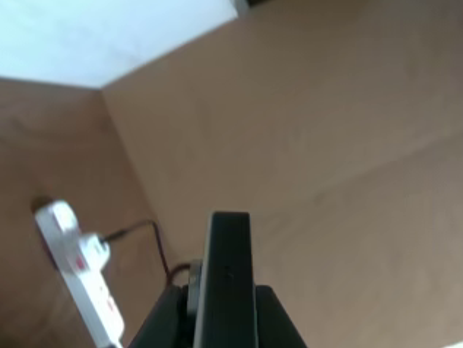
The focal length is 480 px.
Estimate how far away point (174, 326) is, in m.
0.076
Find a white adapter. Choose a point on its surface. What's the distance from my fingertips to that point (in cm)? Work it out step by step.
Where the fingertips would meet: at (215, 312), depth ≈ 9.5 cm
White adapter: at (78, 250), depth ≈ 62.2 cm
Forward = object depth - fingertip depth = 62.2 - 9.5 = 52.7 cm
Right of the fingertips ≈ -18.6 cm
Down from the fingertips ≈ 10.6 cm
Distance = √(forward² + right² + down²) = √(52.7² + (-18.6)² + 10.6²) = 56.9 cm
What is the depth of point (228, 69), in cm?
101.0
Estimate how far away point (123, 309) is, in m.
0.750
